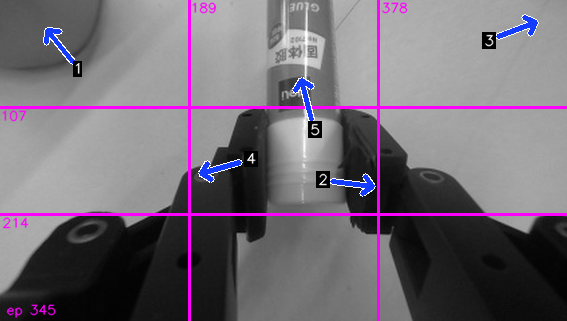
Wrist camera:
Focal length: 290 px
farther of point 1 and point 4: Point 1.
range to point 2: 73 millimetres.
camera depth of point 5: 83 millimetres.
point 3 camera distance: 172 millimetres.
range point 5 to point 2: 35 millimetres.
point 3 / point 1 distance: 256 millimetres.
